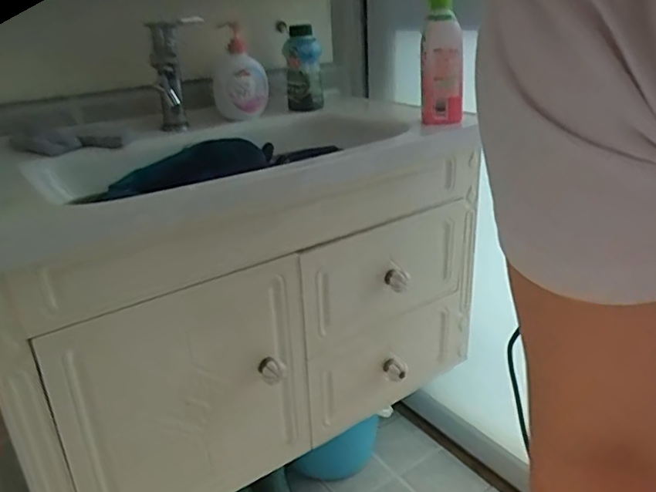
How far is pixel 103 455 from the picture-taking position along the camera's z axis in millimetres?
675

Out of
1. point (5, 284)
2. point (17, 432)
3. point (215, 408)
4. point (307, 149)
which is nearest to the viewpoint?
point (5, 284)

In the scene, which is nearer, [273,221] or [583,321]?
[583,321]

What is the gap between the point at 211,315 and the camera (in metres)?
0.71

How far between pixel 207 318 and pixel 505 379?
2.319 feet

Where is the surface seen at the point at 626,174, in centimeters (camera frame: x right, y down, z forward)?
(11.7, -2.8, 21.4)

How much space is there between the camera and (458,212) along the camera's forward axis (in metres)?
0.94

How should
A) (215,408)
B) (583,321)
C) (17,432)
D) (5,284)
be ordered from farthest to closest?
1. (215,408)
2. (17,432)
3. (5,284)
4. (583,321)

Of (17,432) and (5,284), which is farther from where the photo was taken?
(17,432)

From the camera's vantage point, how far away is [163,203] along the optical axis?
2.070 ft

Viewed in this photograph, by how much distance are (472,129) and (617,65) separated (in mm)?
746

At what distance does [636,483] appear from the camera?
0.28 meters

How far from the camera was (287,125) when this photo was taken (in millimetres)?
1041

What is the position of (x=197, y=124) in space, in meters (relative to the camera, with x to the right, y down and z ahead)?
(-0.233, -0.217, 0.977)

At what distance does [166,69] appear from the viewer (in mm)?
862

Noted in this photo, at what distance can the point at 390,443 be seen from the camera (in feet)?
4.33

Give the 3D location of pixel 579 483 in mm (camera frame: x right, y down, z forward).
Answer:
(134, 127, 291)

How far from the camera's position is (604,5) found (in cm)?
17.3

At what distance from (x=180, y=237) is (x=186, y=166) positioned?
1.031 feet

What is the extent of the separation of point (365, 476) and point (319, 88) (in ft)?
2.80

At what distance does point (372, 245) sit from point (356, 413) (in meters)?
0.30

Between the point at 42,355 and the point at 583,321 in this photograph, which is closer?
the point at 583,321

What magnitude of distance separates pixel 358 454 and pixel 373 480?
6.9 cm
